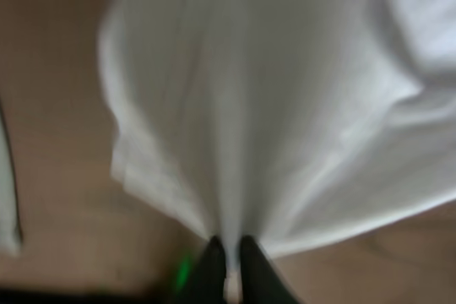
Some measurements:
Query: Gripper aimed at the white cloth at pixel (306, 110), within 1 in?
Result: no
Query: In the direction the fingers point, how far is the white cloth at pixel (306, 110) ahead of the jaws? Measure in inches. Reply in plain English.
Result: 3.1 in or so.
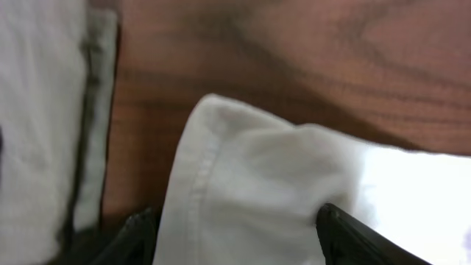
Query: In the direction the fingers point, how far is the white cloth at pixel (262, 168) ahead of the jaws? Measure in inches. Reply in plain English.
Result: 1.3 in or so.
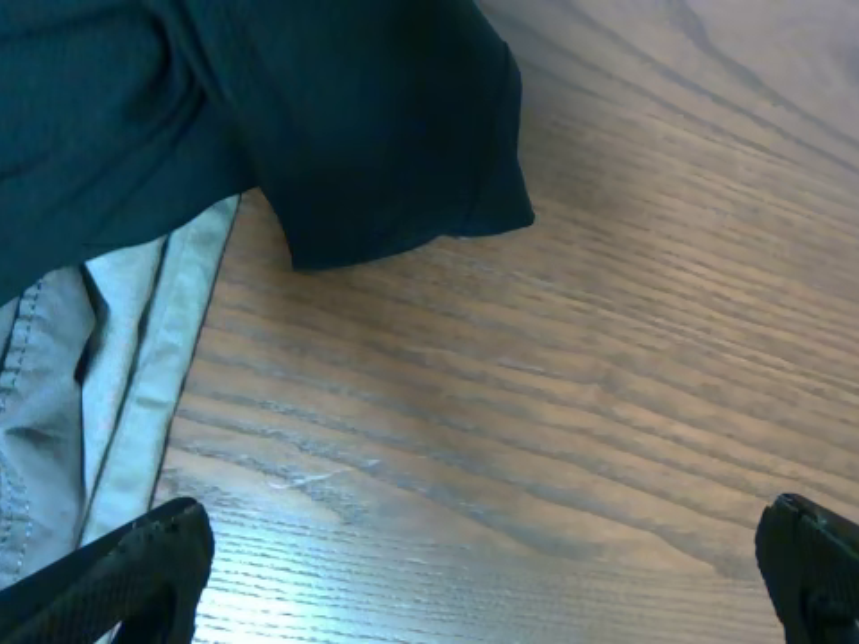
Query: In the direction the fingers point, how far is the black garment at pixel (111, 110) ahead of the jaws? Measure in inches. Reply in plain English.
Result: 4.3 in or so.
